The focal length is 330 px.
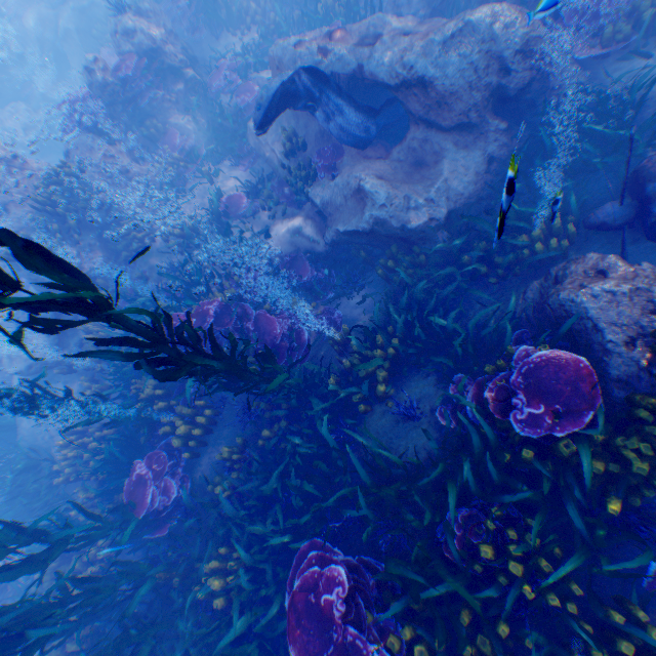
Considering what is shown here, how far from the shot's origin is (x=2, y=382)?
11211 millimetres

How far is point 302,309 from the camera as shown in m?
7.99

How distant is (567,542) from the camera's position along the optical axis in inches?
153

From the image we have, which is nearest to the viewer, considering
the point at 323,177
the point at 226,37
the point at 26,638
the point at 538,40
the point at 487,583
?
the point at 487,583

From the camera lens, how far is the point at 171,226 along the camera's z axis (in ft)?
31.1

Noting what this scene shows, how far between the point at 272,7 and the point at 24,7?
15.4m

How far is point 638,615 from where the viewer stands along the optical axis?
3.24 metres

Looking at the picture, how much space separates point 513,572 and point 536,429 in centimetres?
158

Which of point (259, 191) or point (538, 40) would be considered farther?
point (259, 191)

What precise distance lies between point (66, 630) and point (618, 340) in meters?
9.35

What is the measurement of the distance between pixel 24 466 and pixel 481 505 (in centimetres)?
1148

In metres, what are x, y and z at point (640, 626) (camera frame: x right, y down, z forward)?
(3.12, 2.99, 3.28)

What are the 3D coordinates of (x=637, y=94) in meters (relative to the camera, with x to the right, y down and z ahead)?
(5.63, -4.25, 5.97)

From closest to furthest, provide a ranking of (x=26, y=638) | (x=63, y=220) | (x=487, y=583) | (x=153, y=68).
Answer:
(x=487, y=583) < (x=26, y=638) < (x=63, y=220) < (x=153, y=68)

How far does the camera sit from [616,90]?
244 inches

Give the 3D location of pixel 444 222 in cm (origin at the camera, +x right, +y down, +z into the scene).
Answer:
(245, -221, 689)

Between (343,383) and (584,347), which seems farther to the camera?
(343,383)

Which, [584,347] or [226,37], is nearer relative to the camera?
[584,347]

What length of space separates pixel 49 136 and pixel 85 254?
1307 centimetres

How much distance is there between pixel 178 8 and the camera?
35.0 ft

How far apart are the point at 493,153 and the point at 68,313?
25.1 feet

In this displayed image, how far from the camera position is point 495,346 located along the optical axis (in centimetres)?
554

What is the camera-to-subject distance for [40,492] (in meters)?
8.82
